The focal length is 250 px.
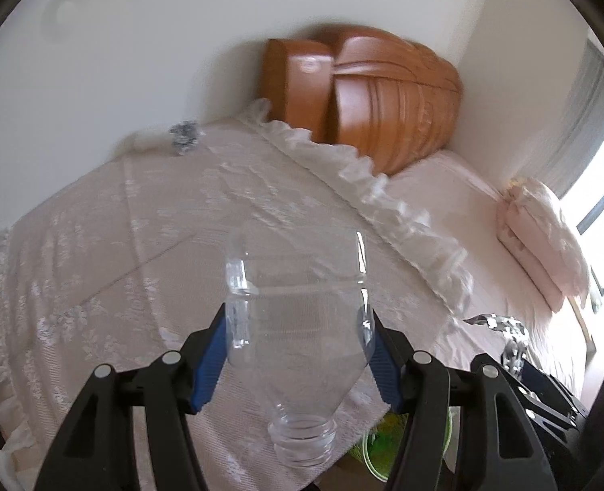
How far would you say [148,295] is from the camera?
0.753 ft

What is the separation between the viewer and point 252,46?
0.40 meters

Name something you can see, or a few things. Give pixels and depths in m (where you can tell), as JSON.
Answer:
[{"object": "lace-covered table", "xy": [119, 250]}, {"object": "crumpled foil ball", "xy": [184, 133], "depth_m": 0.367}, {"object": "clear plastic bottle", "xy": [295, 331]}]

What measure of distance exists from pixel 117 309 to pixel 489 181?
197.0cm

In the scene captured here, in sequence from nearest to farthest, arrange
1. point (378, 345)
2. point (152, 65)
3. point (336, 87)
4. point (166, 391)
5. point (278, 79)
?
point (166, 391) → point (378, 345) → point (152, 65) → point (278, 79) → point (336, 87)

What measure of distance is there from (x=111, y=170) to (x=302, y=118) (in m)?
0.41

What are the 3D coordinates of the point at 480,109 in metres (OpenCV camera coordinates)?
(1.180, -0.902, 1.125)

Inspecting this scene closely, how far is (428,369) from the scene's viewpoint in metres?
0.07

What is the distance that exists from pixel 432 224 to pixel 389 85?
547mm

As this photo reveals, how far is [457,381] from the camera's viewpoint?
64 mm

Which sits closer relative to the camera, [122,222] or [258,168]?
[122,222]

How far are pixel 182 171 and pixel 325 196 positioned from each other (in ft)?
0.77

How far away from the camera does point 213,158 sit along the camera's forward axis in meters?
0.39

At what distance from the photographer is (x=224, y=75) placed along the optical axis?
0.41 meters

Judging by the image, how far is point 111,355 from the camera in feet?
0.59

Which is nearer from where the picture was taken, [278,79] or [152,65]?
[152,65]

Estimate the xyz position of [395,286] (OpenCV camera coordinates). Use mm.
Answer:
(117, 51, 290)

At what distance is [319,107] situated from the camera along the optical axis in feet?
1.68
